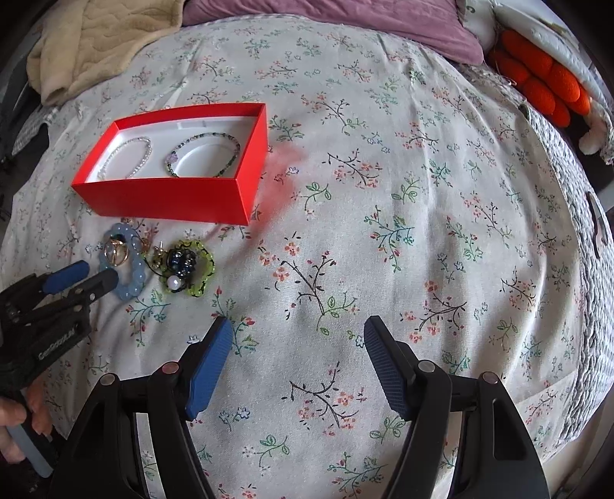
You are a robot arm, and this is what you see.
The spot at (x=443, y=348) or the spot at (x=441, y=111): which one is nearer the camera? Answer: spot at (x=443, y=348)
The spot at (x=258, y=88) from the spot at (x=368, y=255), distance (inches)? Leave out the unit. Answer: 10.0
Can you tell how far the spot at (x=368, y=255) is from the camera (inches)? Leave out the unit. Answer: 7.0
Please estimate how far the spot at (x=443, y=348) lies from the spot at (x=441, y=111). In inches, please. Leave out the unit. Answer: 12.1
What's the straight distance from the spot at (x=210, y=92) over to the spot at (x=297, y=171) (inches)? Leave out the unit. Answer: 7.7
